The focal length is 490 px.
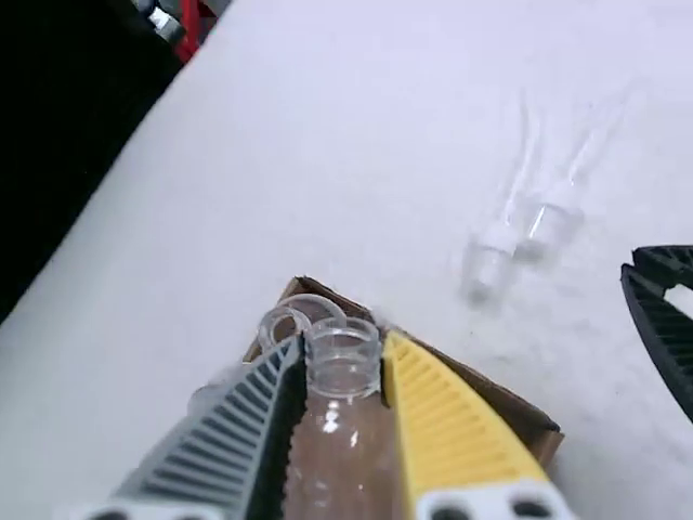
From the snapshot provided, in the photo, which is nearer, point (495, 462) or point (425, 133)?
point (495, 462)

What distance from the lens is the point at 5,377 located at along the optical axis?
0.361m

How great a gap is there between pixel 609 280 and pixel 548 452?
116 mm

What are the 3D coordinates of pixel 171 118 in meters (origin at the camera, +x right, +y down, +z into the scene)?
(-0.140, -0.113, 0.393)

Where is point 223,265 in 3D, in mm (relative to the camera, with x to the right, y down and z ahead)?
(-87, 4, 346)

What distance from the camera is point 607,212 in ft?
0.973

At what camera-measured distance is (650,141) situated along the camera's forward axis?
0.303 meters

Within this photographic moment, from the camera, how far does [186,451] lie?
0.088m

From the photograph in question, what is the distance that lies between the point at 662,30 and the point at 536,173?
0.130 metres

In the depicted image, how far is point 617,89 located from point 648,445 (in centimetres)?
21.7

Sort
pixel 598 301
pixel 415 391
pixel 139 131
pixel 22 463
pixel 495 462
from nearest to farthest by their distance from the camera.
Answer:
pixel 495 462, pixel 415 391, pixel 598 301, pixel 22 463, pixel 139 131

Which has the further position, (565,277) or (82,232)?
(82,232)

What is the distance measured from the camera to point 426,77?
35.1 centimetres

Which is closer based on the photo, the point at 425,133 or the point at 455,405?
the point at 455,405

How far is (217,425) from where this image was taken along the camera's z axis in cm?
9.4

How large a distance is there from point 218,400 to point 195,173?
0.301 meters

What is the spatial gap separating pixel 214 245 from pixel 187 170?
0.224 feet

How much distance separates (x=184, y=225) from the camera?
363 millimetres

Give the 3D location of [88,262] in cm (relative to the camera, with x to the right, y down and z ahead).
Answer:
(-19.7, 0.2, 37.3)

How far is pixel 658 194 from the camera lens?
0.960ft

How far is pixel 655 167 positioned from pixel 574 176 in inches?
1.82

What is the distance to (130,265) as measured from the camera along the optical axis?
36.4 centimetres

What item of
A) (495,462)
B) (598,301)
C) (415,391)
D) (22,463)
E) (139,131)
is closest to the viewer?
(495,462)
